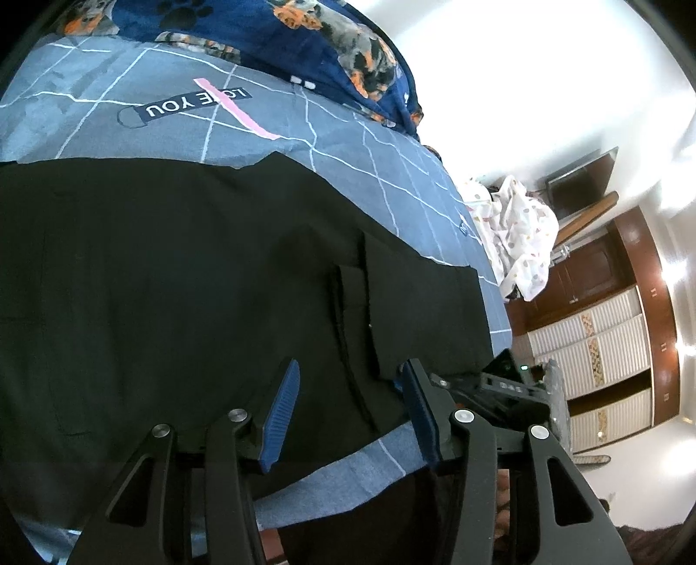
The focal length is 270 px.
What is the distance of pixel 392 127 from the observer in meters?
0.520

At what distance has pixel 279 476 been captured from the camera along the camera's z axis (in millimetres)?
121

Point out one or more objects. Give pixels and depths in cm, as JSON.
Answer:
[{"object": "bedsheet", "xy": [348, 144], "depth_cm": 34.4}, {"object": "pants", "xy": [183, 278], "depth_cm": 12.1}]

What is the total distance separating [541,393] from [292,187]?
28.0cm

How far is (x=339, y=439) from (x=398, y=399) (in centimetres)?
7.1

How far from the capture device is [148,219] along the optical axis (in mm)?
107

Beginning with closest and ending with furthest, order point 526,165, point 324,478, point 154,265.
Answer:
point 154,265
point 324,478
point 526,165

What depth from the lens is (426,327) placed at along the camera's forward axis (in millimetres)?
276

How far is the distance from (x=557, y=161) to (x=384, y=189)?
1.357 m

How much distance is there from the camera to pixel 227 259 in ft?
0.470

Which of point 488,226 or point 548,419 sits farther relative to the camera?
point 488,226

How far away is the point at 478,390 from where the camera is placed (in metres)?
0.185

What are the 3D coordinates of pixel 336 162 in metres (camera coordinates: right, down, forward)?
(-0.015, -0.163, 0.303)

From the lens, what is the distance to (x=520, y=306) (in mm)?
3523

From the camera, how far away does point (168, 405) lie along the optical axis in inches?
3.87

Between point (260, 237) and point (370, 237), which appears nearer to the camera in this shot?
point (260, 237)

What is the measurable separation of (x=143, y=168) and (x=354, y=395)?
206 millimetres

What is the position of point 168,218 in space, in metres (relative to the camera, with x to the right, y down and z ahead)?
(-0.097, -0.041, 0.117)
